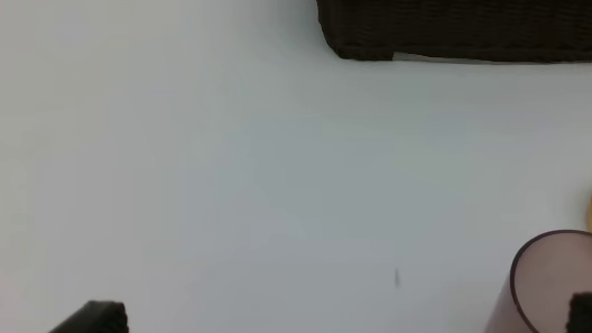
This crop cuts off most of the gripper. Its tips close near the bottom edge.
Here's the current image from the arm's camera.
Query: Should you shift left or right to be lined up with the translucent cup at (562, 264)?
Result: Right
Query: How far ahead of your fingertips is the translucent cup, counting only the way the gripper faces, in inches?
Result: 7.3 inches
